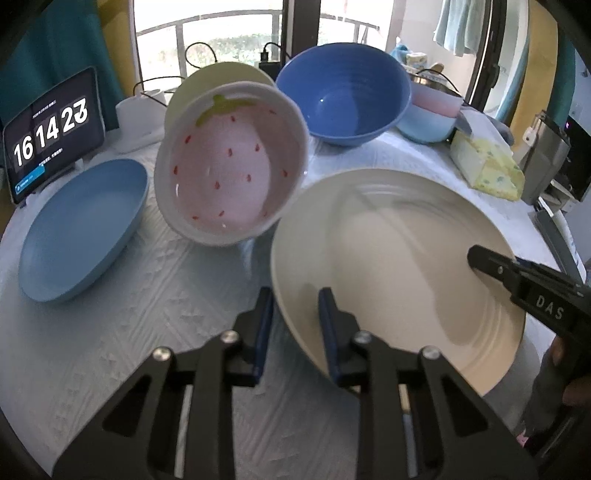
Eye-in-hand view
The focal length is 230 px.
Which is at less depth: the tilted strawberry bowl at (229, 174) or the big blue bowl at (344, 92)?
the tilted strawberry bowl
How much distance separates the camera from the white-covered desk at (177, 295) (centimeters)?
13.8 cm
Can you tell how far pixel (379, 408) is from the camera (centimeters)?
4.5 cm
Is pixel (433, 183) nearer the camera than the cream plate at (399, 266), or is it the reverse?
the cream plate at (399, 266)
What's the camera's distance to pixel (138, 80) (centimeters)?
26.6 cm
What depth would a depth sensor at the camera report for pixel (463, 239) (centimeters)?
16.1 cm
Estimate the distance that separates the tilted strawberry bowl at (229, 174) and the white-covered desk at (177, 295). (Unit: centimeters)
9.1 cm
